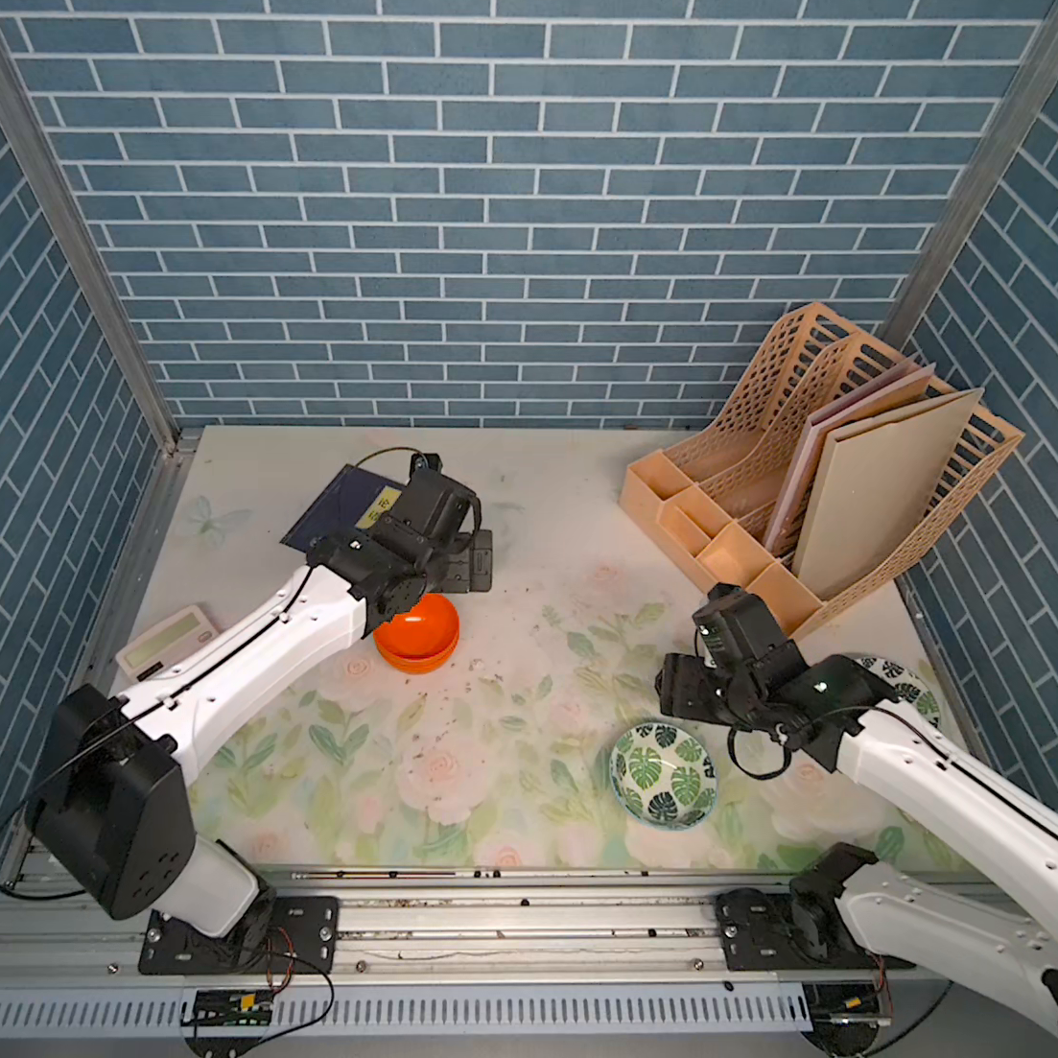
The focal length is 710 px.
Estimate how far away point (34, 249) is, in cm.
90.6
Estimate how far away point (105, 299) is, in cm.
103.7
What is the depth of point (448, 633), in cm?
91.1
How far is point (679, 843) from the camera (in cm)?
80.4
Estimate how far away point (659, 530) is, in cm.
105.3
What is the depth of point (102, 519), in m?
1.064
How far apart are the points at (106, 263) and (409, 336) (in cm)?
44.5
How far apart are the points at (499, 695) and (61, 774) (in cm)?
57.7
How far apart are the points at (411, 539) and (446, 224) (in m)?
0.541
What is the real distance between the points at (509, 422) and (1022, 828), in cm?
92.3
